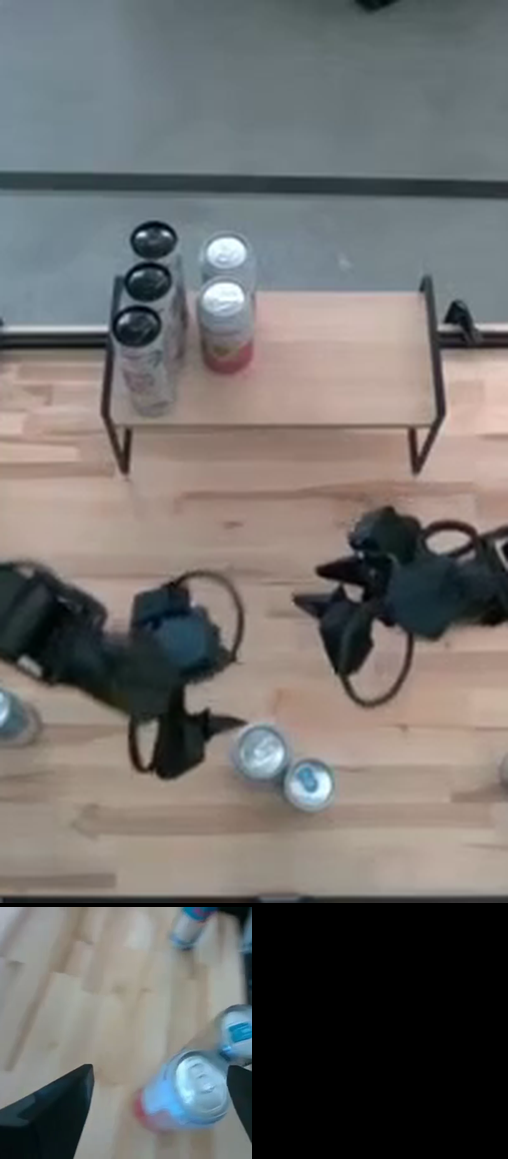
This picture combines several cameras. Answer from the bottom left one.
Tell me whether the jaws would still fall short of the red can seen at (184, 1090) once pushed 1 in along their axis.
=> yes
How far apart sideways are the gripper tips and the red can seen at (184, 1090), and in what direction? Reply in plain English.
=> The off-center distance of the red can seen at (184, 1090) from the gripper centerline is 2.3 cm to the right.
